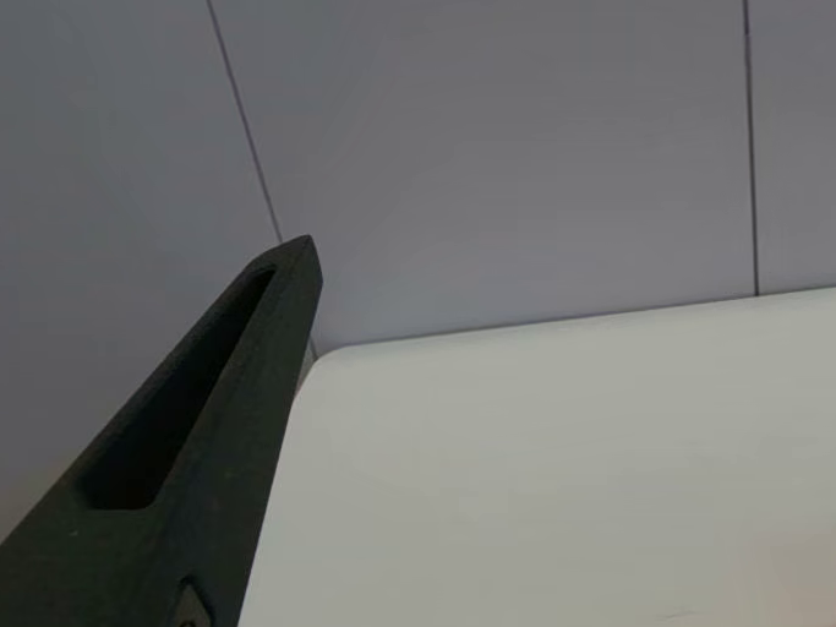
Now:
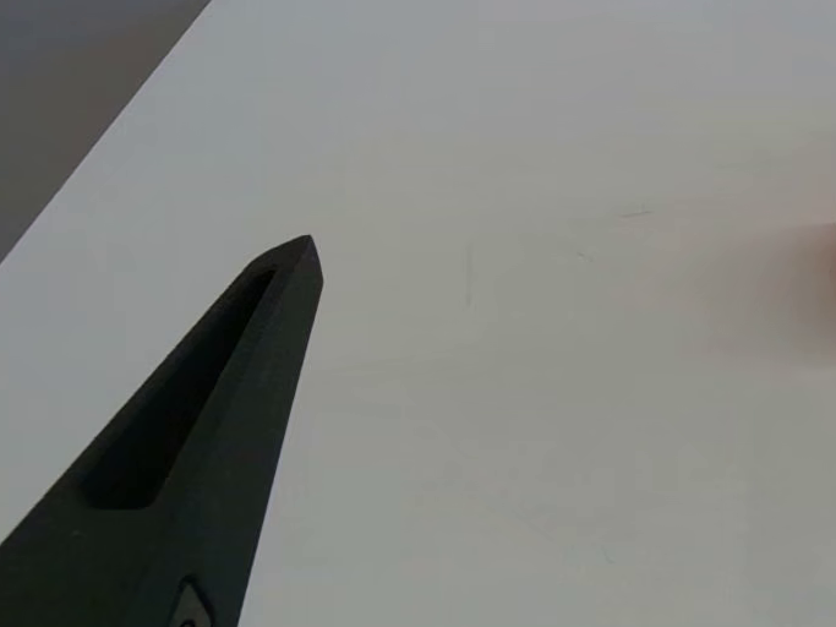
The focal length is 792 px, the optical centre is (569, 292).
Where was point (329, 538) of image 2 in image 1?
out of view
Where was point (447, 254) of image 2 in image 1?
out of view
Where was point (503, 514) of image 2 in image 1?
out of view
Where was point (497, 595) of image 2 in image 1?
out of view
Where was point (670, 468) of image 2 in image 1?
out of view
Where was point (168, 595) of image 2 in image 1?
on the gripper
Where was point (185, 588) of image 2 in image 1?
on the gripper
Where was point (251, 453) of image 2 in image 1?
on the gripper
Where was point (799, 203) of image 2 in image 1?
[815, 600]
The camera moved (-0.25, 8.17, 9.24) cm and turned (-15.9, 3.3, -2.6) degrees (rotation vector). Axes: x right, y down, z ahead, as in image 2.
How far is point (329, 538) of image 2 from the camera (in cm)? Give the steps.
In image 1: out of view, so can't triangulate
Depth by eye ≈ 22.9 cm
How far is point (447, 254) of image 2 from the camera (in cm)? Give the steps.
In image 1: out of view, so can't triangulate
Depth by eye ≈ 32.5 cm
